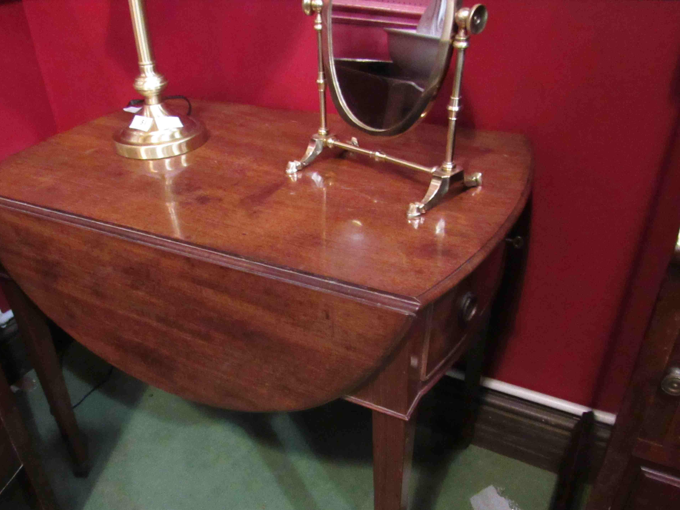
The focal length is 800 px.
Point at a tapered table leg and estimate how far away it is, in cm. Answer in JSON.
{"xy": [47, 371], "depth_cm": 150.6}
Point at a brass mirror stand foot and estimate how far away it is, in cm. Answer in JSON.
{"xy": [443, 189], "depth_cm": 113.0}
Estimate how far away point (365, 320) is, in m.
1.007
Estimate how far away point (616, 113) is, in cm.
126.0
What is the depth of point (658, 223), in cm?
129.5
